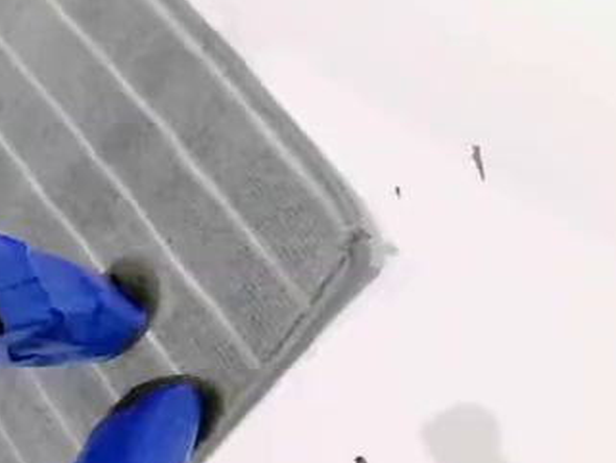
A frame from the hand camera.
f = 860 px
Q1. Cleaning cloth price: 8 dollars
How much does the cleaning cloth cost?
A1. The cleaning cloth costs 8 dollars.

Q2. From where this photo was taken, how far away is the towel at [16, 98]?
A2. 0.27 m

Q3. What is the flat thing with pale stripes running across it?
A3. It looks like a grey striped cloth, such as a towel or mat.

Q4. Which is closest to the camera between pixel [557, 452] and pixel [215, 379]?
A4. pixel [557, 452]

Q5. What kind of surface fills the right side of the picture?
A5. A plain white surface

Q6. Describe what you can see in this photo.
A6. Two blue-covered gripper tips are over the corner of a grey striped cloth on a white surface with a few small dark specks.

